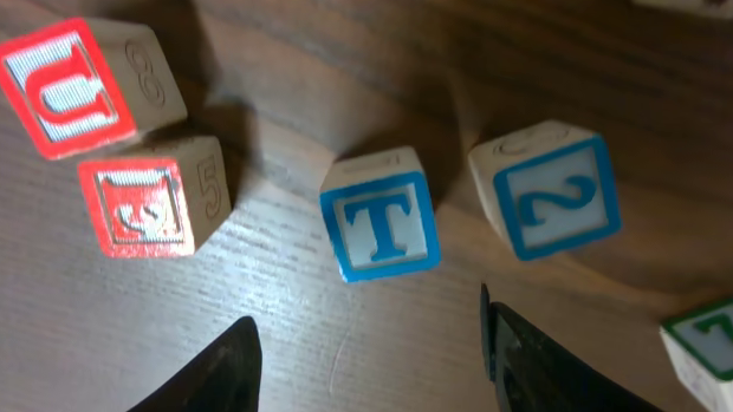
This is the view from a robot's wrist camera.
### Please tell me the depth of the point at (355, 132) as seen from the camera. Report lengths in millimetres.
approximately 131 millimetres

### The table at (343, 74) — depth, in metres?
approximately 0.124 metres

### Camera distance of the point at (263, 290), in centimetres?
approximately 15.4 centimetres

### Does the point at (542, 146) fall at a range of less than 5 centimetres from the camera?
no

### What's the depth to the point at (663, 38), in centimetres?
approximately 11.8 centimetres

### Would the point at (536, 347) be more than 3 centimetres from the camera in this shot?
yes

